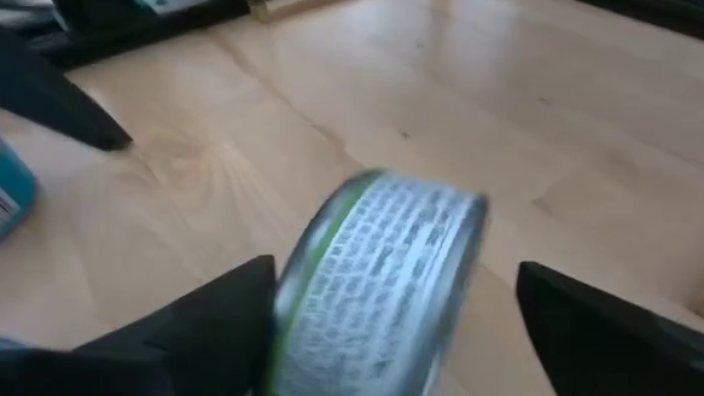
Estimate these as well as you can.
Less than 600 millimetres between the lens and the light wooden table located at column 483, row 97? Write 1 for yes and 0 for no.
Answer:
1
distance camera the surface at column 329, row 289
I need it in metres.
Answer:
approximately 0.077 metres
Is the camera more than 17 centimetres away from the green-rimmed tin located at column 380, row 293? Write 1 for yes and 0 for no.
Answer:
0
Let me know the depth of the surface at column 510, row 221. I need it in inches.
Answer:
approximately 7.5 inches
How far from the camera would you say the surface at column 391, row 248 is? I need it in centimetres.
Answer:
approximately 8.1 centimetres
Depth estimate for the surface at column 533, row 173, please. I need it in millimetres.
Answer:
approximately 212 millimetres
